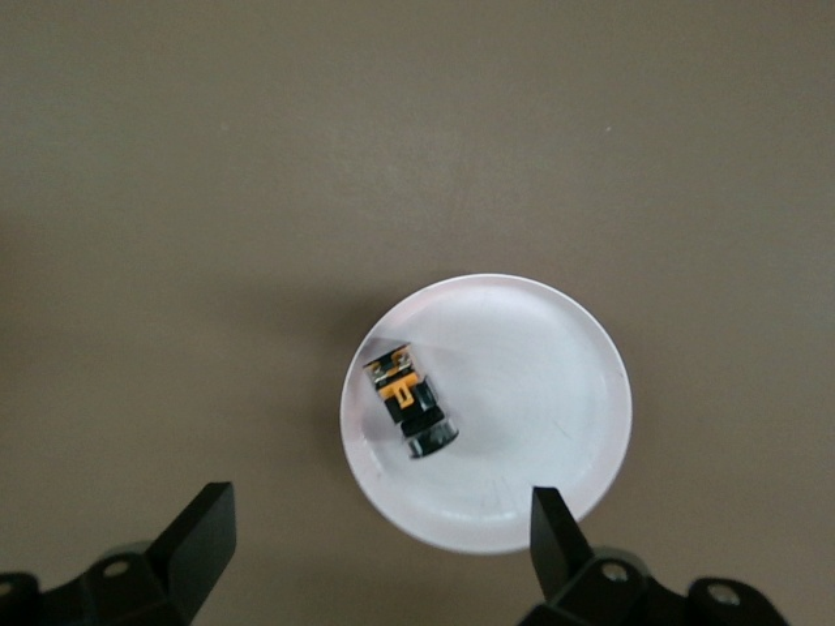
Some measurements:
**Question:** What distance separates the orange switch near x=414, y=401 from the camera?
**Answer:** ~31.4 centimetres

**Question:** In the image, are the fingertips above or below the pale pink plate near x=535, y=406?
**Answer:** below

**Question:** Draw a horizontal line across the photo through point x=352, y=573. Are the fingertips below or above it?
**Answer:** above

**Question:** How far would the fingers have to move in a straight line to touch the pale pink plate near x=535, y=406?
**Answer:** ~18.1 centimetres

